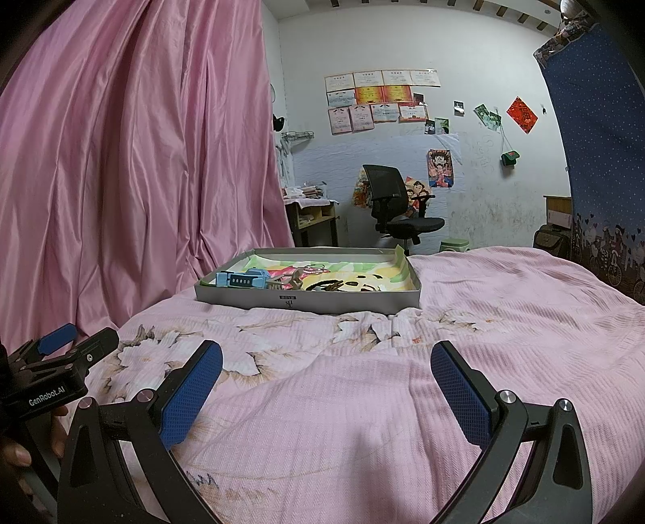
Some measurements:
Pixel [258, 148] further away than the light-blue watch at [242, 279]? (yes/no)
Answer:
yes
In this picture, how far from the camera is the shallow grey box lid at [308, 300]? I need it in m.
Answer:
0.33 metres
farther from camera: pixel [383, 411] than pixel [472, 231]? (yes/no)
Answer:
no
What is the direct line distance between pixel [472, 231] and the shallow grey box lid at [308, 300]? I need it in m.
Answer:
2.29 metres
